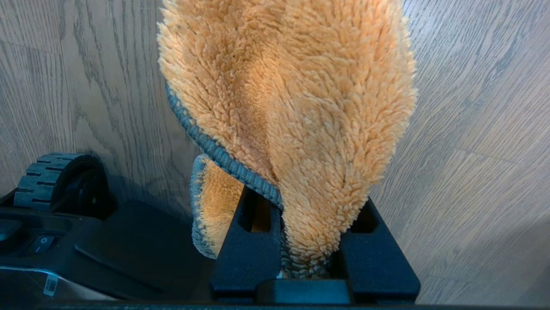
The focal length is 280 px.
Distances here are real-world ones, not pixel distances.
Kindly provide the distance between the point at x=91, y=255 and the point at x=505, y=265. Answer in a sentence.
The vector from the point at x=91, y=255 to the point at x=505, y=265 has a length of 79.7 cm.
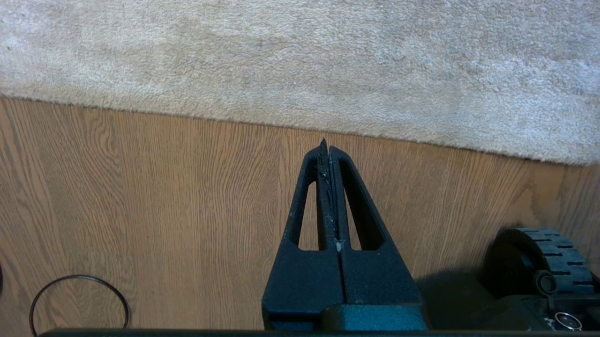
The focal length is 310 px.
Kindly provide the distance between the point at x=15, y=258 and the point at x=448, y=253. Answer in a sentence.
The vector from the point at x=15, y=258 to the point at x=448, y=253 has a length of 81.8 cm.
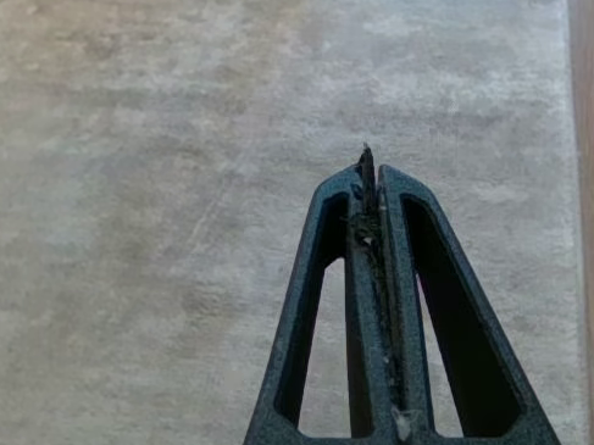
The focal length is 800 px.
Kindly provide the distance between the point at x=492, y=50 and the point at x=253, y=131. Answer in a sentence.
The vector from the point at x=492, y=50 to the point at x=253, y=131 has a length of 39.2 cm.
